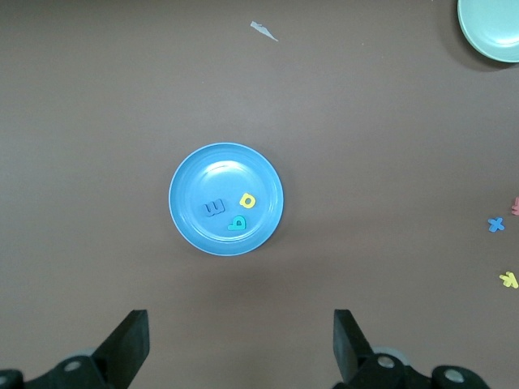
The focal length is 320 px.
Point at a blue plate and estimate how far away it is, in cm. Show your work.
Position in the image: (225, 190)
Edges: (169, 199), (283, 199)
Size in pixels = 283 − 169 = 114 px
True size ≈ 19.6 cm
Depth = focal length × true size / size in pixels = 320 × 19.6 / 114 = 55.0 cm
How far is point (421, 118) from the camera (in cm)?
55.6
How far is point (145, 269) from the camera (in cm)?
57.8
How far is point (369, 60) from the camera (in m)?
0.545
